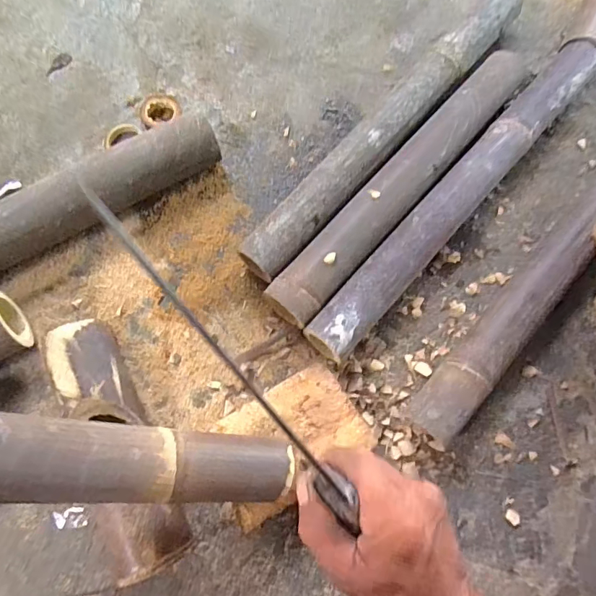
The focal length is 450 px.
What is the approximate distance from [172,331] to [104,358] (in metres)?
0.087

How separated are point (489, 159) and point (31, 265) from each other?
2.002 feet

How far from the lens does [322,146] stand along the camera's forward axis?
64.2cm

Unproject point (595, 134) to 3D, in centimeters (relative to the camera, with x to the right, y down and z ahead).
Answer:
(43.5, -23.9, 65.2)

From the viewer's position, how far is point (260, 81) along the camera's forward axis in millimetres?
677

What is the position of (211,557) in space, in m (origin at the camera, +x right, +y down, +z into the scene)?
(-0.095, 0.284, 0.489)

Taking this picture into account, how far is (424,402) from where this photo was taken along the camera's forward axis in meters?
0.494

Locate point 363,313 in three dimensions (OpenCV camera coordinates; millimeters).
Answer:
(75, 18, 511)

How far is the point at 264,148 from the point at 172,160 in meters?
0.142

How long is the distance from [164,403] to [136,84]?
18.67 inches

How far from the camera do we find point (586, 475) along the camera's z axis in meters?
0.516

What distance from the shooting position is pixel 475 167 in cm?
57.0

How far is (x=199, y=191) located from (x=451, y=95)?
0.374m

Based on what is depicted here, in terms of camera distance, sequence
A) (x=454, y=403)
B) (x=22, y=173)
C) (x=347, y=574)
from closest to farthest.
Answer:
1. (x=347, y=574)
2. (x=454, y=403)
3. (x=22, y=173)

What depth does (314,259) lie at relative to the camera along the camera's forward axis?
1.750 ft

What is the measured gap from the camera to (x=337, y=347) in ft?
1.644

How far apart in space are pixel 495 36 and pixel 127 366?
0.694 metres

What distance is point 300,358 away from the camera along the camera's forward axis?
1.812 feet

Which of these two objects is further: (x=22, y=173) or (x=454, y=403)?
(x=22, y=173)

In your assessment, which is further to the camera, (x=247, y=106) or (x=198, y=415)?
(x=247, y=106)

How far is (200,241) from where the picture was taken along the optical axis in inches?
23.61

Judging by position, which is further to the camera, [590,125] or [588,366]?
[590,125]

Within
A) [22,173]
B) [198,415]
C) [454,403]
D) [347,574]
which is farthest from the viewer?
[22,173]
